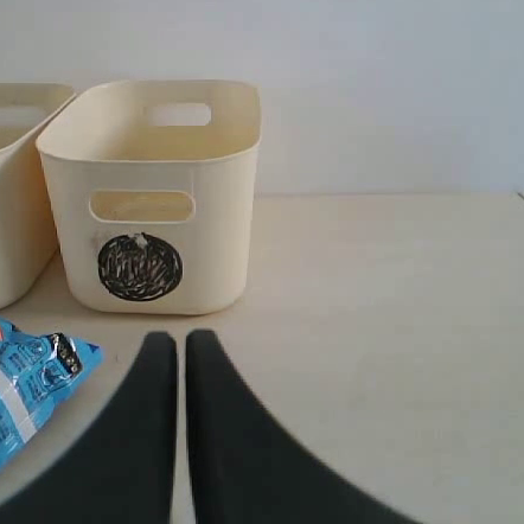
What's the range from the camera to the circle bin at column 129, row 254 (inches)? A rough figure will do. 18 in
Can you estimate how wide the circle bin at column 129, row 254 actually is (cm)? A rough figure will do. 16 cm
